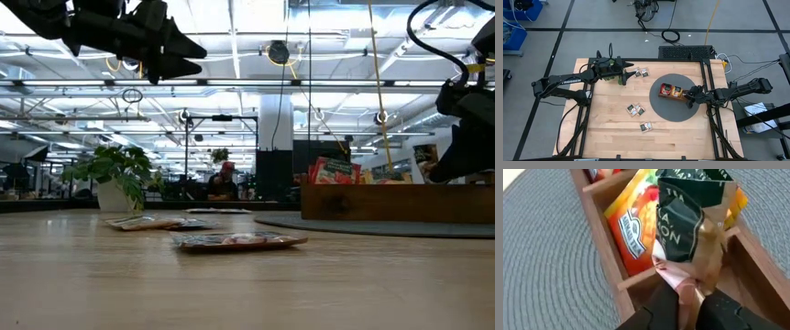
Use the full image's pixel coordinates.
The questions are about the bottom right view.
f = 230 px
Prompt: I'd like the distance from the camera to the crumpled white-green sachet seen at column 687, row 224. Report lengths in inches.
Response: About 3 in

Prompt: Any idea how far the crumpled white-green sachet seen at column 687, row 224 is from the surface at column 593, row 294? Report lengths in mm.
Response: About 113 mm

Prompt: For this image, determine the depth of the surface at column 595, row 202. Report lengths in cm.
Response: About 15 cm

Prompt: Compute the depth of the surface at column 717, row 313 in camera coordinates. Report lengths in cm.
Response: About 7 cm

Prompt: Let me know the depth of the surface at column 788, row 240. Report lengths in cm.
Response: About 15 cm

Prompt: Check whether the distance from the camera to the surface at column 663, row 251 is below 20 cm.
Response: Yes

